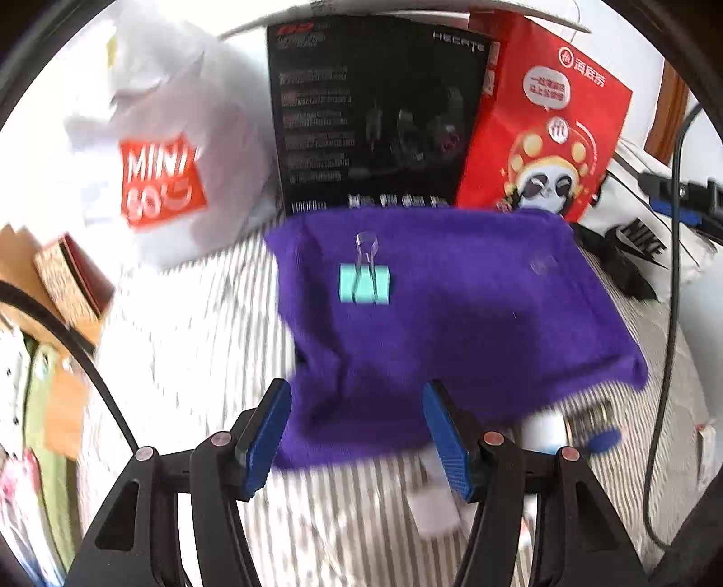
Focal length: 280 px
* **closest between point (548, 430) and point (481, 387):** point (548, 430)
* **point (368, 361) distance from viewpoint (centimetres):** 20.8
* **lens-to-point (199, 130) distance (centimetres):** 14.3
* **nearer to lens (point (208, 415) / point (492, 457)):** point (492, 457)
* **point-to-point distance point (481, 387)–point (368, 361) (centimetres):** 9.2
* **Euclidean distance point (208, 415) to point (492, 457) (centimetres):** 19.8
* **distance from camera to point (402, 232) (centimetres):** 27.3
